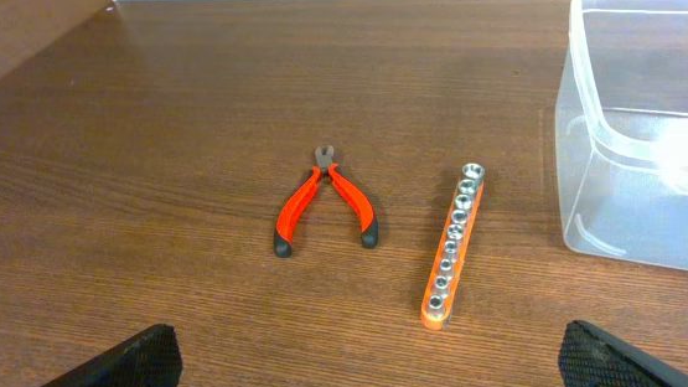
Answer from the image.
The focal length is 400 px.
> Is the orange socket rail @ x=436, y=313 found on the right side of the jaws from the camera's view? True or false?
true
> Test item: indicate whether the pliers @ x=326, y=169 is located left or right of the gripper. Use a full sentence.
Relative to the gripper, the pliers @ x=326, y=169 is on the left.
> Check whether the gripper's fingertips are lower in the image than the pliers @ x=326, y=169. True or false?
True.
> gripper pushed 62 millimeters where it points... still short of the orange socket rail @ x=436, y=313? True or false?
true
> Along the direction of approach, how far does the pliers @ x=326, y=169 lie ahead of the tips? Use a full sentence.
For the fingertips to be even with the pliers @ x=326, y=169, the arm must advance 9.0 inches.
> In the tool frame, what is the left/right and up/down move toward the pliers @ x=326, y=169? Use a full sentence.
To line the gripper up with the pliers @ x=326, y=169 in its own frame, it should move 1.5 inches left and 1.8 inches down.
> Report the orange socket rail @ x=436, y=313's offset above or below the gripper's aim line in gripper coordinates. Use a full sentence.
The up/down offset of the orange socket rail @ x=436, y=313 from the tool axis, in gripper coordinates, is 3.3 inches down.
